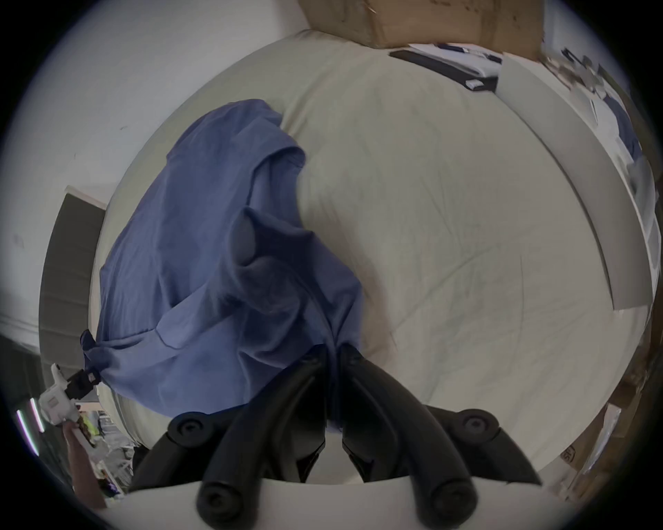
1. Tell me the distance from the camera to pixel (366, 319).
[A] 4.3 inches [B] 7.4 inches
[A] 4.3 inches
2. For this image, determine the depth of pixel (370, 388).
[A] 0.8 inches [B] 2.5 inches [C] 1.4 inches
[B] 2.5 inches
3. Tell me which of pixel (292, 164) and pixel (350, 217) sits nearer to the lens.
[A] pixel (292, 164) [B] pixel (350, 217)
[B] pixel (350, 217)
4. Nearer to camera: pixel (426, 332), or pixel (172, 238)?
[A] pixel (426, 332) [B] pixel (172, 238)
[A] pixel (426, 332)
5. How far do you reckon pixel (366, 319) is from pixel (350, 217)?
[A] 2.6 inches [B] 1.3 inches
[A] 2.6 inches
